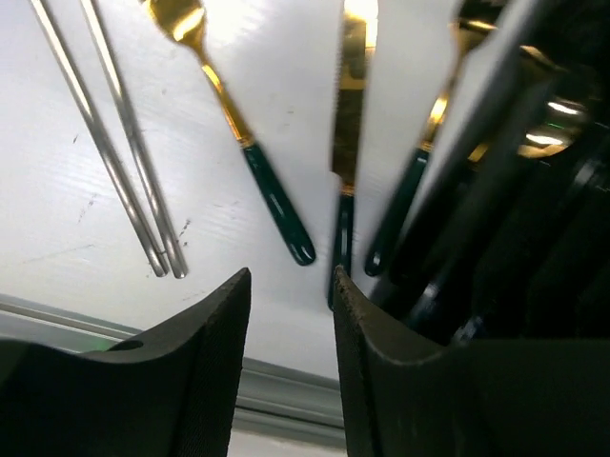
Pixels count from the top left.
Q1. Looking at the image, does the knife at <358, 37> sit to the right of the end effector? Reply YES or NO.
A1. YES

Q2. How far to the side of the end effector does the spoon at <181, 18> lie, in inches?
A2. Left: 2.1 in

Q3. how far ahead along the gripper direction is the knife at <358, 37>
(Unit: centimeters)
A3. About 10.8 cm

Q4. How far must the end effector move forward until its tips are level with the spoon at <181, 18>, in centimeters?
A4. About 10.5 cm

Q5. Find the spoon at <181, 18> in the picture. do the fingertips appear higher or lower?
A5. Lower

